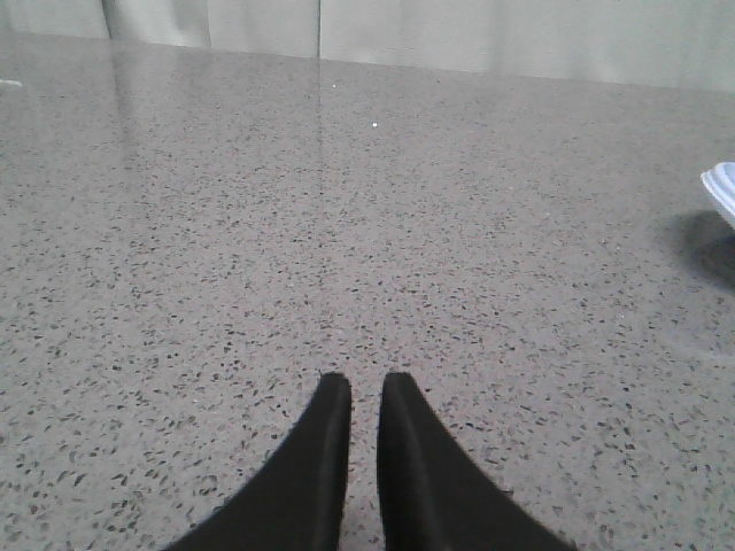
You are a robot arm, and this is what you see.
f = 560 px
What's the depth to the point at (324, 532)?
0.063 meters
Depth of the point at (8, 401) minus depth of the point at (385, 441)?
0.085 meters
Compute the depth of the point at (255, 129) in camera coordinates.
0.412 meters
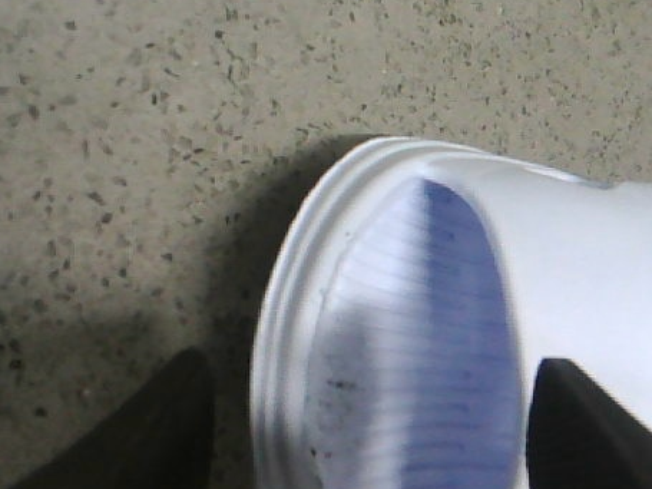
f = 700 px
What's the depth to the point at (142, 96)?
0.147 meters
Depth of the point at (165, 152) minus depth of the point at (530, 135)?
-0.071 meters
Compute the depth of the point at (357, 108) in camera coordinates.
0.180 meters
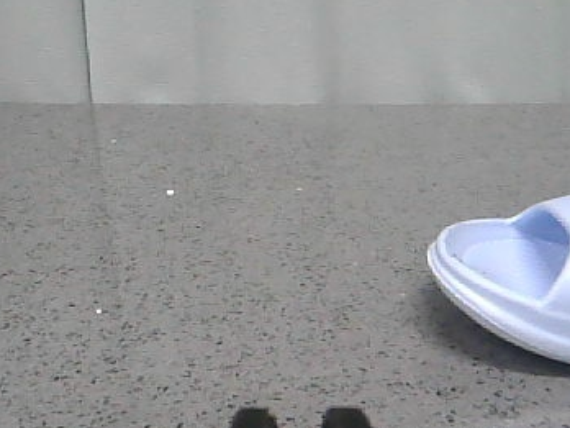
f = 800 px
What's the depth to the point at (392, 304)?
0.333 meters
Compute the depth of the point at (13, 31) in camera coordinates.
0.610 meters
